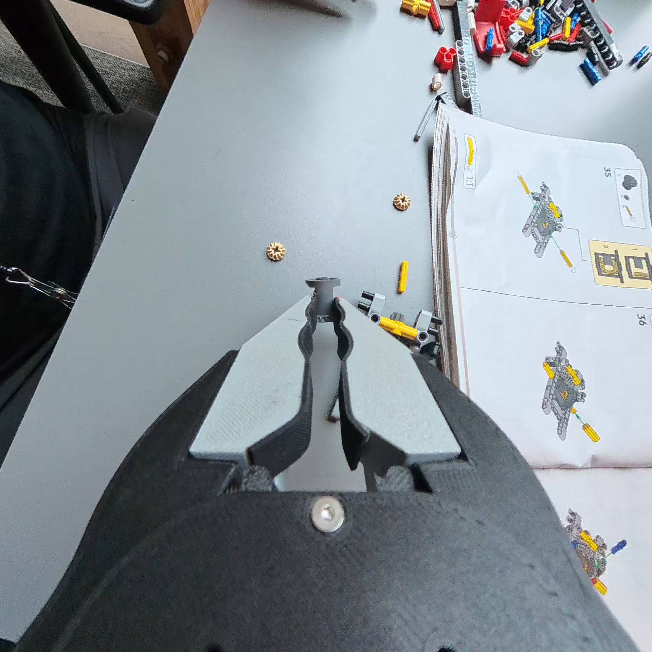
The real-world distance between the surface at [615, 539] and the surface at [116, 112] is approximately 46.0 inches.
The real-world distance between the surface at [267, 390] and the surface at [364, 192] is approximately 7.2 inches.
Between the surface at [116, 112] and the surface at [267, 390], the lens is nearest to the surface at [267, 390].
